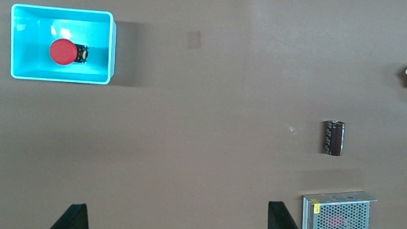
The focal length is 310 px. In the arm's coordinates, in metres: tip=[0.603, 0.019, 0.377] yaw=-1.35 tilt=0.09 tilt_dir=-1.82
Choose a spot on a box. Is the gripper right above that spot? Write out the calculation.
Box: at (64, 9)
Going straight down, the gripper lands at: (176, 102)
Gap right in the picture ≈ -0.161 m
Gap up in the picture ≈ 0.153 m
Picture right, in the arm's axes = (cos(yaw), sin(yaw)) = (cos(-1.35), sin(-1.35)) = (0.219, -0.976)
Picture up, in the arm's axes = (-sin(yaw), cos(yaw)) = (0.976, 0.219)
Move = gap right × picture right + gap up × picture up = -0.161 × (0.219, -0.976) + 0.153 × (0.976, 0.219) = (0.114, 0.191) m
Target = tip + move = (0.603, 0.019) + (0.114, 0.191) = (0.717, 0.210) m
Length of the move = √(0.114² + 0.191²) = 0.222 m
Lined up (within 0.02 m)? 0.222 ≥ 0.02, so no
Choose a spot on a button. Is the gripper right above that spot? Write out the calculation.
Button: at (64, 51)
Going straight down, the gripper lands at: (176, 102)
Gap right in the picture ≈ -0.162 m
Gap up in the picture ≈ 0.093 m
Picture right, in the arm's axes = (cos(yaw), sin(yaw)) = (cos(-1.35), sin(-1.35)) = (0.219, -0.976)
Picture up, in the arm's axes = (-sin(yaw), cos(yaw)) = (0.976, 0.219)
Move = gap right × picture right + gap up × picture up = -0.162 × (0.219, -0.976) + 0.093 × (0.976, 0.219) = (0.055, 0.178) m
Target = tip + move = (0.603, 0.019) + (0.055, 0.178) = (0.658, 0.197) m
Length of the move = √(0.055² + 0.178²) = 0.186 m
Lined up (within 0.02 m)? 0.186 ≥ 0.02, so no
